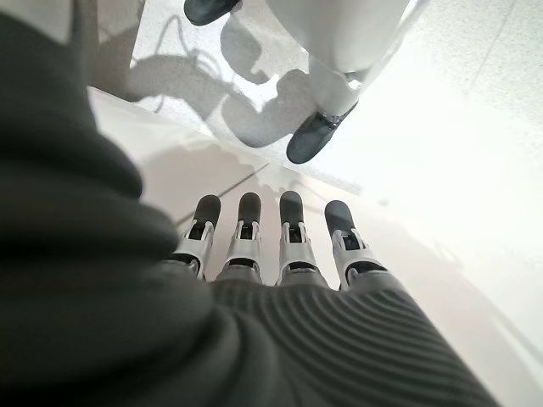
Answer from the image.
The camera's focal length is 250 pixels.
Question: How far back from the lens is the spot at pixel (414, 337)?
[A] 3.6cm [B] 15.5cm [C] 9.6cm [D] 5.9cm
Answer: D

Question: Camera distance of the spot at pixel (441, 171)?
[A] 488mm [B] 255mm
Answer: A

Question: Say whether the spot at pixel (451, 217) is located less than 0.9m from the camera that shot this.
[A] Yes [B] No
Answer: A

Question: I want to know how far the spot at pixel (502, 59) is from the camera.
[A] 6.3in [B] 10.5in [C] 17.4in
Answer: C

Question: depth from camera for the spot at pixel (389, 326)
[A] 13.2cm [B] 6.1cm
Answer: B

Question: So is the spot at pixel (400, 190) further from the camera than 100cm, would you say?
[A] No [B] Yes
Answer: A

